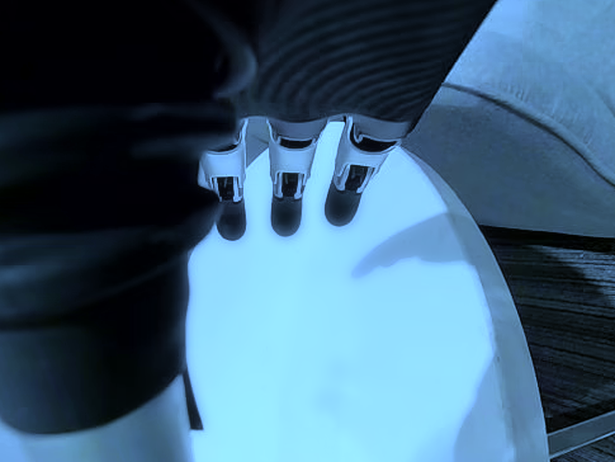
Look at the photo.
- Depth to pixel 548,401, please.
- Roughly 25.3 inches.
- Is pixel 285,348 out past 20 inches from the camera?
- No.
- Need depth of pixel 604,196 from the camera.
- Roughly 15.4 inches.
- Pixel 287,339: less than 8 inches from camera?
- No.
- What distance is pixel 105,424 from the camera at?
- Roughly 2.1 inches.
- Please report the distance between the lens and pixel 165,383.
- Roughly 2.3 inches.
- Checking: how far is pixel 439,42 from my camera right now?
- Roughly 2.7 inches.
